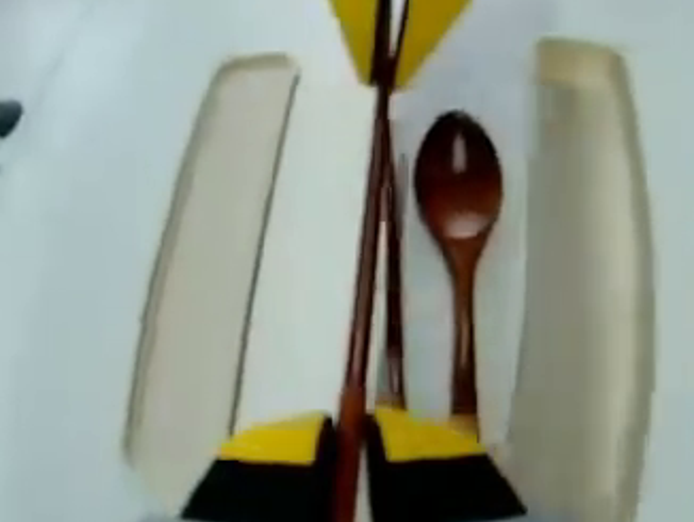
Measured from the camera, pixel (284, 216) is 0.211 metres away.
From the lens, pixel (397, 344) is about 0.179 metres away.
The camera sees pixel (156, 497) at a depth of 0.175 metres.
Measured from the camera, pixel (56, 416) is 0.199 metres away.
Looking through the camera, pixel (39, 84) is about 0.312 metres away.
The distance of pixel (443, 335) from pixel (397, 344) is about 0.019 metres.
